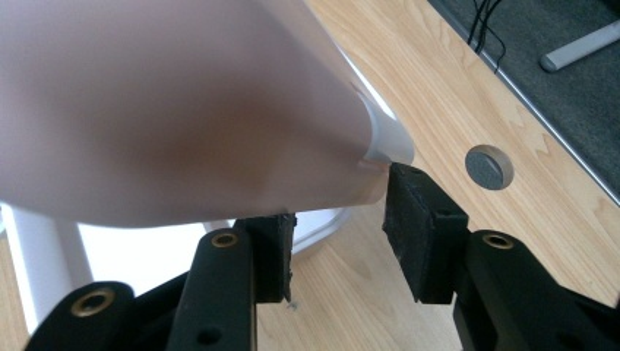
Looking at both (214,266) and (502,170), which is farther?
(502,170)

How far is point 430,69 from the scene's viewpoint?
36.1cm

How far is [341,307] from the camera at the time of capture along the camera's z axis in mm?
263

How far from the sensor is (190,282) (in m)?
0.058

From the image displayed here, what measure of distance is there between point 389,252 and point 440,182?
8.8cm

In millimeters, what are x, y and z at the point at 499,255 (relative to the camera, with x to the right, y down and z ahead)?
(39, 16, 65)

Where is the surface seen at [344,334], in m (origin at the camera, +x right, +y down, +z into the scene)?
(0.028, 0.129, 0.256)

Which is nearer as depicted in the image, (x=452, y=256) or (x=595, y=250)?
(x=452, y=256)

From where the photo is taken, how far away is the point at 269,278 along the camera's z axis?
0.078 metres

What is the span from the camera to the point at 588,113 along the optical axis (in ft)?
3.645

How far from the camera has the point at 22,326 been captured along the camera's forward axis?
0.244m

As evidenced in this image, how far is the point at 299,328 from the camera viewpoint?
0.838ft

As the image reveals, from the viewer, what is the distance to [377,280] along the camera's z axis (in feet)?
0.895

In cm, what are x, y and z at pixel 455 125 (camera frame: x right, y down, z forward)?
(15.4, -5.3, 33.5)

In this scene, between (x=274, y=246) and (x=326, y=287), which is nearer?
(x=274, y=246)

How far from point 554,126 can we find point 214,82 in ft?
4.453

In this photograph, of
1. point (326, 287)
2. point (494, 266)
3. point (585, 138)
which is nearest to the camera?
point (494, 266)

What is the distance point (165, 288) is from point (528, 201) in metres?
0.343

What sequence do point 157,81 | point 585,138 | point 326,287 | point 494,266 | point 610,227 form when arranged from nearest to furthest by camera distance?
point 157,81
point 494,266
point 326,287
point 610,227
point 585,138

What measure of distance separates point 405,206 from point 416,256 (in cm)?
1.4

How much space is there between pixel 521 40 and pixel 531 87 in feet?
0.719

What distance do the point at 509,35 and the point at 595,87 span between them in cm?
35.4

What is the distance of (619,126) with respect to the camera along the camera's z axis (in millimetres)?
1095
